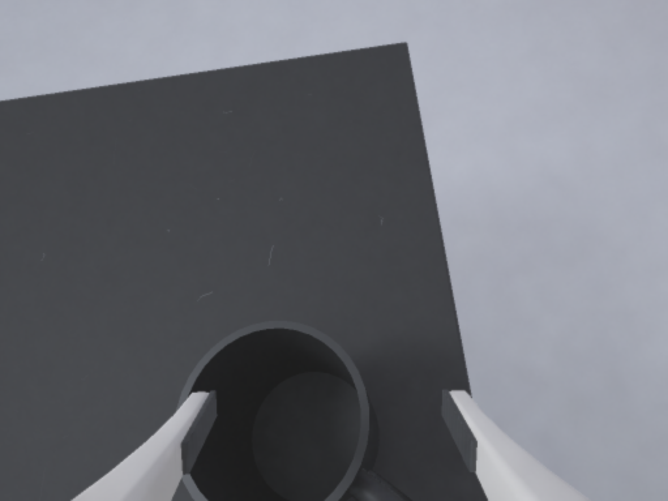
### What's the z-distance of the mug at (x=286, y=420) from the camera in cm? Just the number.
24.1

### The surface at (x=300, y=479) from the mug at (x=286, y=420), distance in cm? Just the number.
3.0

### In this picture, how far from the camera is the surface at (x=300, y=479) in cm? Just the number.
22.8

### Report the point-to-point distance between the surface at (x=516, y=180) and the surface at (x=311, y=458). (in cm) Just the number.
117.9

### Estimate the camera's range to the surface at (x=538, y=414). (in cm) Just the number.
97.7

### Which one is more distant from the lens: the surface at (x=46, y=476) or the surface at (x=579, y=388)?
surface at (x=579, y=388)

